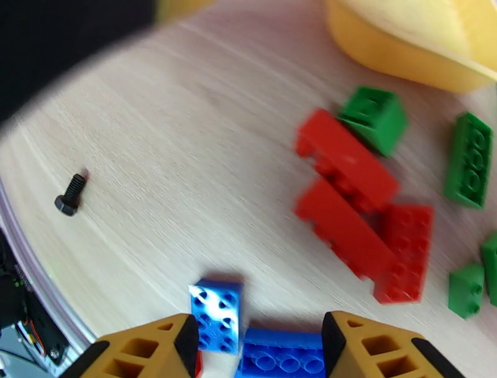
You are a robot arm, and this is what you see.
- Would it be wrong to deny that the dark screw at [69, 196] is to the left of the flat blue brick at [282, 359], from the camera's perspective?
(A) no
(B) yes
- B
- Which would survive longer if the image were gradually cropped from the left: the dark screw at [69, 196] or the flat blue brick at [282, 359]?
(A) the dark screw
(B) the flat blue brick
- B
